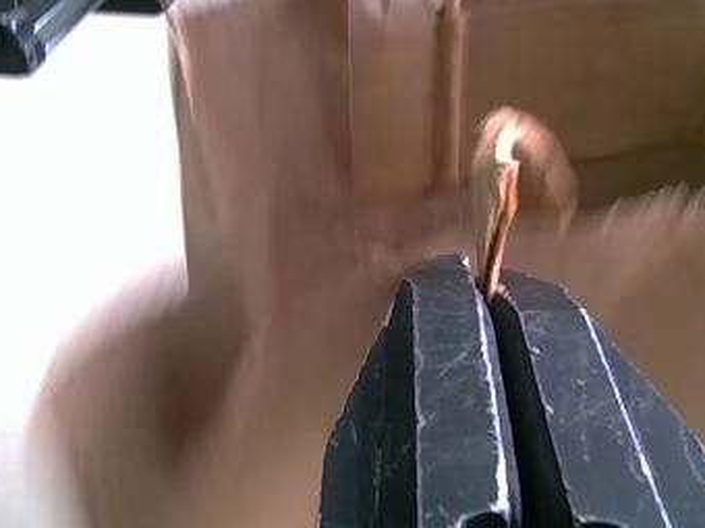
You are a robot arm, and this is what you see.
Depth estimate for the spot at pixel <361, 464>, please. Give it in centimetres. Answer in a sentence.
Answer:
Along the camera's viewing axis, the spot at pixel <361, 464> is 6.5 centimetres out.
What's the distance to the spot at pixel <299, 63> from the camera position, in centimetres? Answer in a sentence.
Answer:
The camera sees the spot at pixel <299, 63> at a depth of 17.9 centimetres.
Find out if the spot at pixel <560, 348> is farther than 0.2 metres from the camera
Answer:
no
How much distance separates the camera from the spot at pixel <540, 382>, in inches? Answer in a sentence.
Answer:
In this image, the depth of the spot at pixel <540, 382> is roughly 2.7 inches.
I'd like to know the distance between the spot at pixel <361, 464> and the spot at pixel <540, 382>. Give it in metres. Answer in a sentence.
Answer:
A string stretched from the spot at pixel <361, 464> to the spot at pixel <540, 382> would measure 0.017 metres.
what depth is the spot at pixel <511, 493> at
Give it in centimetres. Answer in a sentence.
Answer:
Measured from the camera, the spot at pixel <511, 493> is 6.2 centimetres away.
